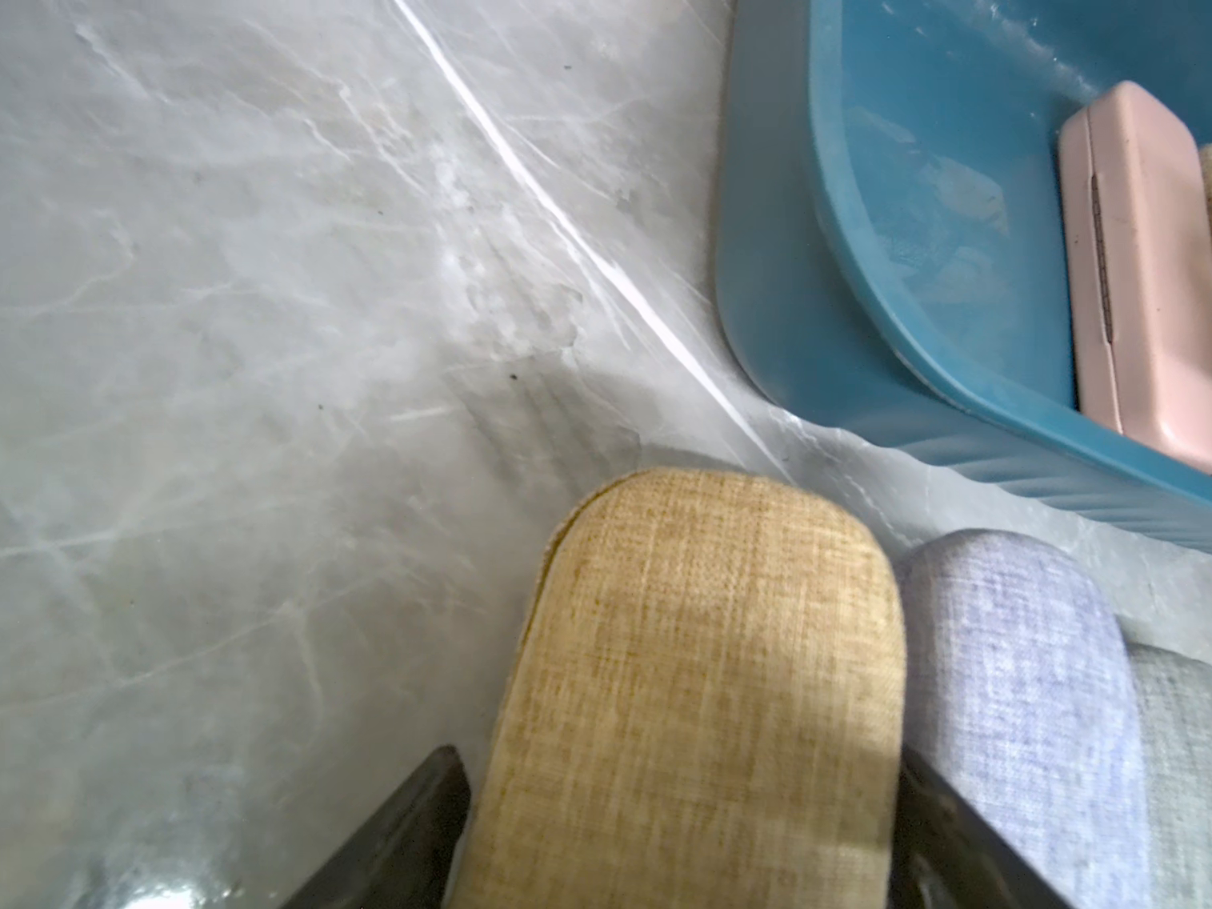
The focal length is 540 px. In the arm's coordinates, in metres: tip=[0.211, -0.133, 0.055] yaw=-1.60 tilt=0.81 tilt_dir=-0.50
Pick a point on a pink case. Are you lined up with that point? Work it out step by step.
Pink case: pixel (1148, 328)
Going straight down, the gripper lands at: (594, 729)
Error right in the image ≈ 0.215 m
Error up in the image ≈ 0.130 m
Image right, in the arm's axes = (cos(yaw), sin(yaw)) = (cos(-1.60), sin(-1.60)) = (-0.029, -1.000)
Image up, in the arm's axes = (-sin(yaw), cos(yaw)) = (1.000, -0.029)
Move = error right · image right + error up · image up = 0.215 · (-0.029, -1.000) + 0.130 · (1.000, -0.029) = (0.124, -0.219) m
Target = tip + move = (0.211, -0.133) + (0.124, -0.219) = (0.335, -0.352) m
Distance to move = √(0.124² + (-0.219)²) = 0.252 m
Lined up (within 0.02 m)? 0.252 ≥ 0.02, so no
